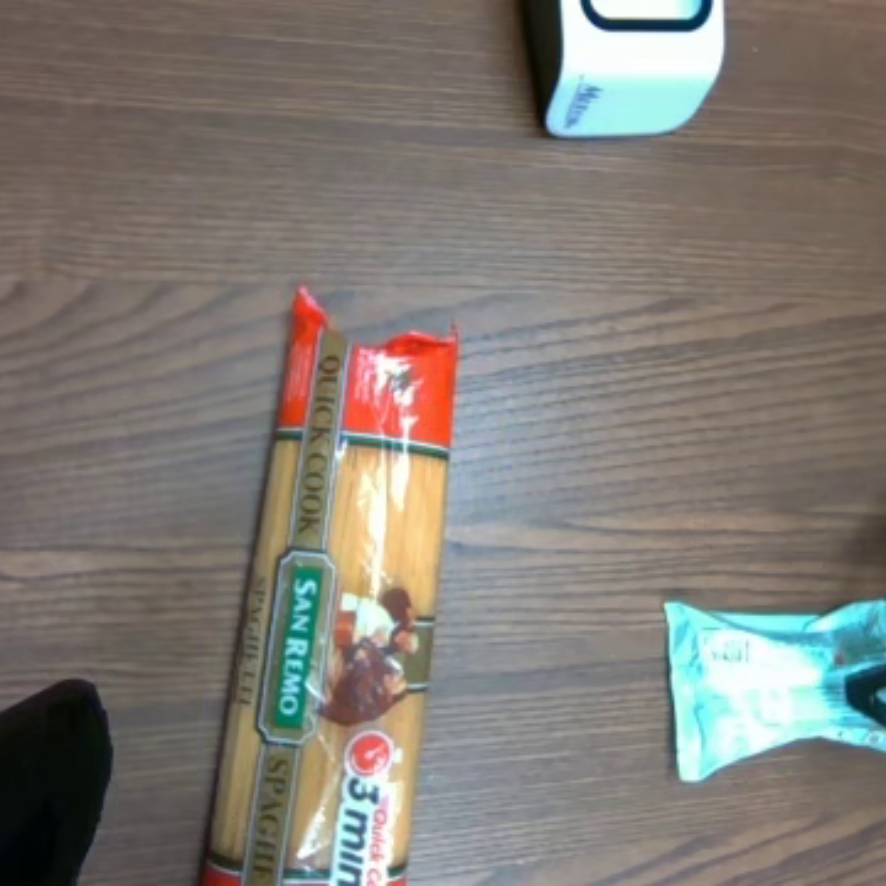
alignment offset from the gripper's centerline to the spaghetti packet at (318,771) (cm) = left: 8, down: 19
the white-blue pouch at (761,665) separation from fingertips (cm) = 36
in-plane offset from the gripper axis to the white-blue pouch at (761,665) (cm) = right: 13, down: 22
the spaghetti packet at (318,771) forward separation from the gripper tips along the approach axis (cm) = 16
